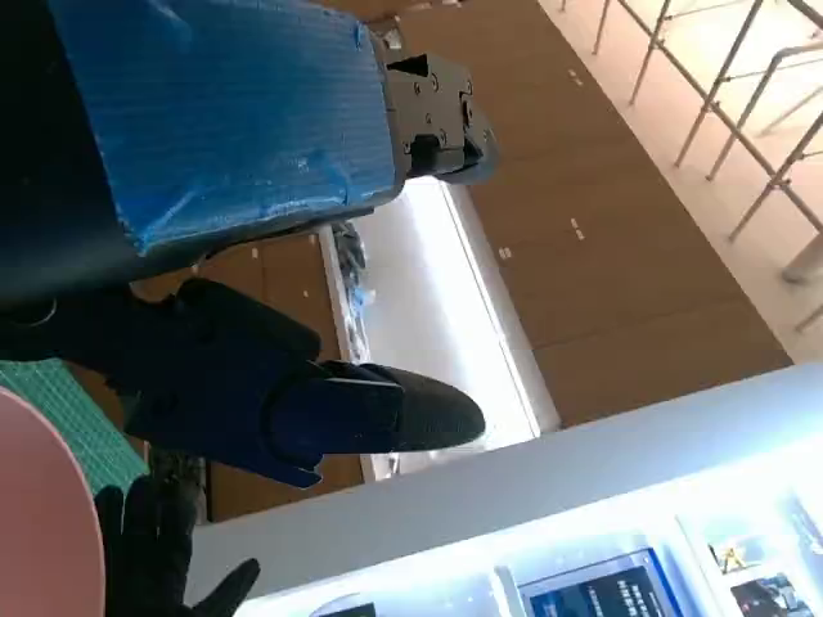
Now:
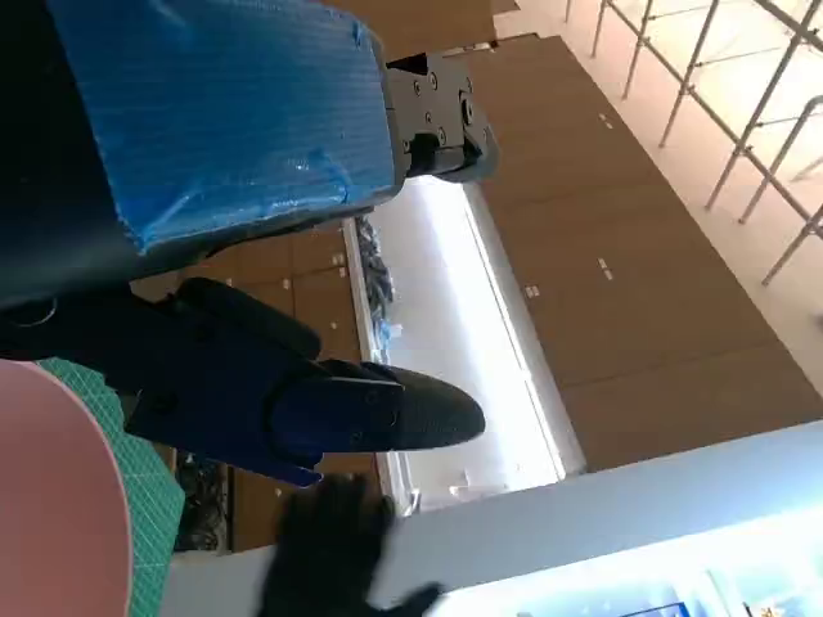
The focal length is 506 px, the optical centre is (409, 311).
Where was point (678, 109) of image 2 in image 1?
[647, 65]
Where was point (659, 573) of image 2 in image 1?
[630, 522]
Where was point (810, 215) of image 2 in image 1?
[775, 170]
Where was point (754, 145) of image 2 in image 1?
[721, 101]
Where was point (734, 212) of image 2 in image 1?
[703, 170]
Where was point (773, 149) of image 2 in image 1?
[740, 104]
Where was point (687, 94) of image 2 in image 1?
[656, 48]
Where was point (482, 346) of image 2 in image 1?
[457, 310]
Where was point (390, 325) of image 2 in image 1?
[363, 292]
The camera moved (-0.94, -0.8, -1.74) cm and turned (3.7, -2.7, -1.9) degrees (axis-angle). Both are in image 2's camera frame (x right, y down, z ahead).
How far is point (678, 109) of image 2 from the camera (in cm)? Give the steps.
Match in image 1: (647, 65)
Lens distortion: small
Without the rotation = (647, 65) rotated by (-3.7, 2.7, 1.9) degrees = (677, 107)
Parallax in y = 107 − 109 = -2 px, too small to triangulate
Depth by eye ≈ 316.3 cm
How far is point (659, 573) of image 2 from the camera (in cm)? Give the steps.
Match in image 1: (630, 522)
Lens distortion: small
Without the rotation = (630, 522) rotated by (-3.7, 2.7, 1.9) degrees = (658, 575)
Parallax in y = 575 − 573 = 2 px, too small to triangulate
Depth by eye ≈ 98.6 cm
